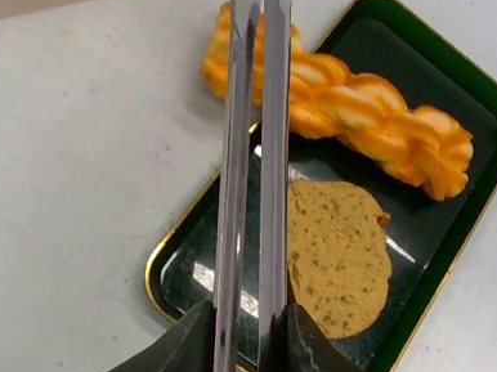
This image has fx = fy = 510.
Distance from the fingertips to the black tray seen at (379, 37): 0.355 m.
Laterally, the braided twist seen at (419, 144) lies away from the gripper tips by 0.117 m to the right.
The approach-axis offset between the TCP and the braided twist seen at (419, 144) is 0.226 m.
